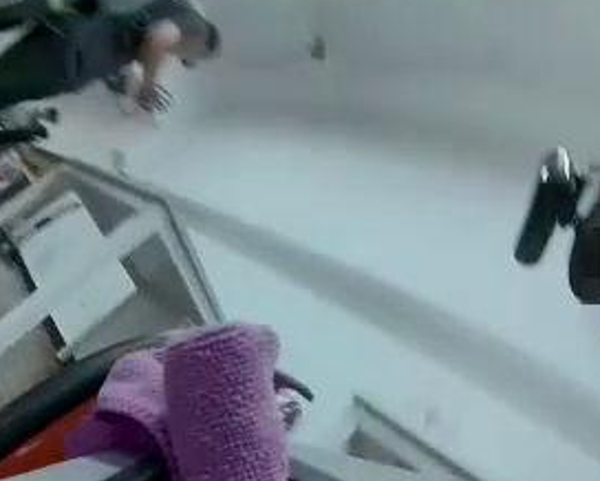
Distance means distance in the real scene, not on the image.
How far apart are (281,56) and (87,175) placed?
259.2cm

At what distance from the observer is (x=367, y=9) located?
2497 mm

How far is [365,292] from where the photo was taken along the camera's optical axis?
5.769ft

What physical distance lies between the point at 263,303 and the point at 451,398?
1.030m

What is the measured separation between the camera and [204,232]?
7.926ft

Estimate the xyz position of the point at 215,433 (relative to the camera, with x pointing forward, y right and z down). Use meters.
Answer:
(0.071, -0.019, 0.047)

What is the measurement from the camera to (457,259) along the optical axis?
5.652ft

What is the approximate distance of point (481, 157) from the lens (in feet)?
7.949

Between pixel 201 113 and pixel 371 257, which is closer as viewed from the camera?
pixel 371 257

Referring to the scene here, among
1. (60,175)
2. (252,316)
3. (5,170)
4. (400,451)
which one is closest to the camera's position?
(400,451)

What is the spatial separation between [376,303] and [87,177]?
1.478 metres

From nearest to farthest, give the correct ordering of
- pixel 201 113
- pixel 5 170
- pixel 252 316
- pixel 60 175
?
pixel 60 175 < pixel 252 316 < pixel 5 170 < pixel 201 113

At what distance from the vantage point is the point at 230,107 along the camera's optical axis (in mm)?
3954

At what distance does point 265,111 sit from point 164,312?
2.652 meters

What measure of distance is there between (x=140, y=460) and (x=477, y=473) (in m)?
0.797

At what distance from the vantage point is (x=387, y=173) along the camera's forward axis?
2409 mm

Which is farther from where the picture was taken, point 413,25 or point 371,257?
point 413,25

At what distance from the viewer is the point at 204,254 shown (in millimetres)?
2216

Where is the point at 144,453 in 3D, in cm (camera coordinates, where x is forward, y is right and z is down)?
(7.6, -4.2, 6.1)

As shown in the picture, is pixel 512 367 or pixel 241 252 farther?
pixel 241 252

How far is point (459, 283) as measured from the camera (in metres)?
1.600

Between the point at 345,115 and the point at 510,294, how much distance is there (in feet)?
7.162

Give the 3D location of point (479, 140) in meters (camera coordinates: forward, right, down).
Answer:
(2.513, 1.379, -0.765)
